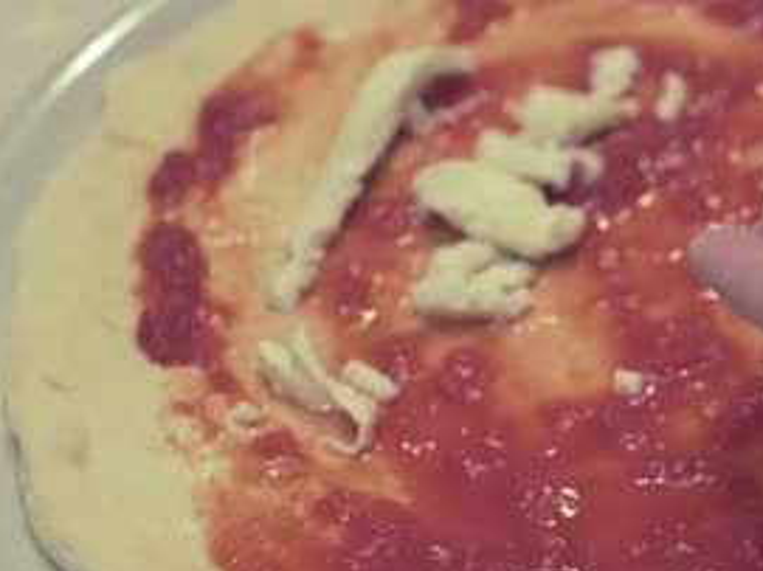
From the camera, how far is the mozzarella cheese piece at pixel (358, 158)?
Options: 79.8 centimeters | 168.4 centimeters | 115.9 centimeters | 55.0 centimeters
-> 55.0 centimeters
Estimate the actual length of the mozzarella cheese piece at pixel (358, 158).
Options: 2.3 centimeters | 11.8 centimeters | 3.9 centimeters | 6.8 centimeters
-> 6.8 centimeters
